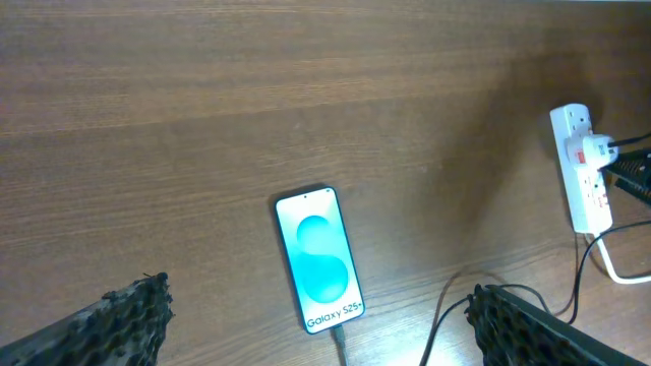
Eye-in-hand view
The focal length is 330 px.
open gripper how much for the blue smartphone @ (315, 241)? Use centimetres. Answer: 7cm
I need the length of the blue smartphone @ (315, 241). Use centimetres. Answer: That's around 16cm.
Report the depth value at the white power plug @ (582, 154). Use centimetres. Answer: It's roughly 49cm from the lens.
